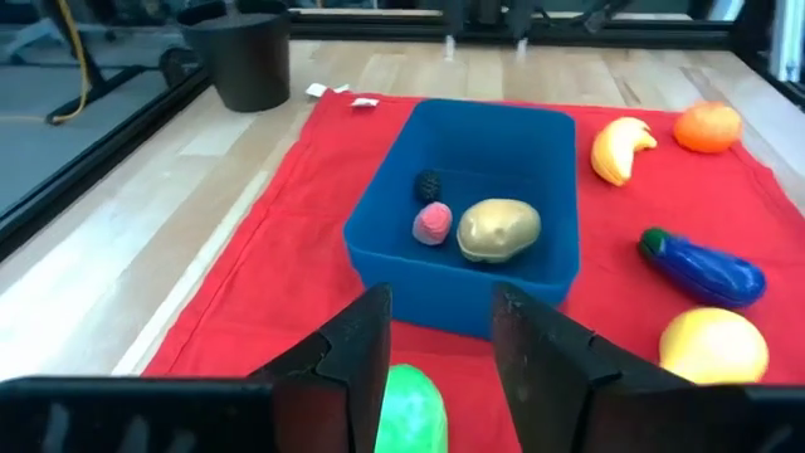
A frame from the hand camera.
Operator: Flicking between left and right images of a stereo camera here, which would appear to jump less: the tupperware or the dark berry?
A. the tupperware
B. the dark berry
Robot: B
Operator: Would you agree or disagree that, from the camera's view, the potato is not on the gripper's right?
A. disagree
B. agree
Robot: A
